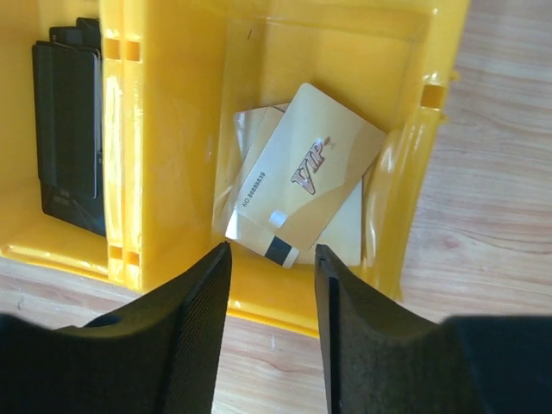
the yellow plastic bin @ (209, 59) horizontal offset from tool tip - 3.5 centimeters left
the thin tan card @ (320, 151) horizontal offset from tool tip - 2.4 centimeters right
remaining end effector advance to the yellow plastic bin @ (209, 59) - 9.6 centimeters
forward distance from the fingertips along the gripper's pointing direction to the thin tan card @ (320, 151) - 7.4 centimeters
